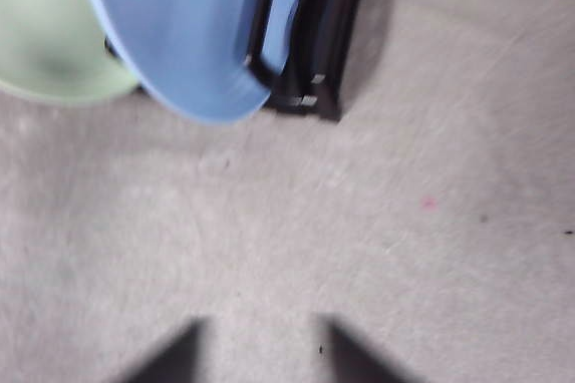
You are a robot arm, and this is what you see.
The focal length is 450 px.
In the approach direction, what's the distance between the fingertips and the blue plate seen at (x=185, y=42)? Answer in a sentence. The approach-axis offset between the TCP and the blue plate seen at (x=185, y=42) is 18.3 cm.
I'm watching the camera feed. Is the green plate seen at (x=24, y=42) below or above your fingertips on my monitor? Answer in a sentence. In the image, the green plate seen at (x=24, y=42) is above the fingertips.
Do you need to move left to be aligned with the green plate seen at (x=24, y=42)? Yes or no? Yes
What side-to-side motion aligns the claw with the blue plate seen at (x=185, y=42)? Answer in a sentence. Seen from the wrist camera, the blue plate seen at (x=185, y=42) is offset from the fingertips by 4.6 cm to the left.
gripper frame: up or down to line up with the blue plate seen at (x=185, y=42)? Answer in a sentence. For pointing at the blue plate seen at (x=185, y=42), the required vertical shift in the tool frame is up.
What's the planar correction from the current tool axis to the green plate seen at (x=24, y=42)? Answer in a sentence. The alignment correction needed for the green plate seen at (x=24, y=42) in the gripper frame is 17.7 cm to the left and 7.4 cm up.
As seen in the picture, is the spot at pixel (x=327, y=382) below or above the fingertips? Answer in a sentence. In the picture, the spot at pixel (x=327, y=382) is below the fingertips.
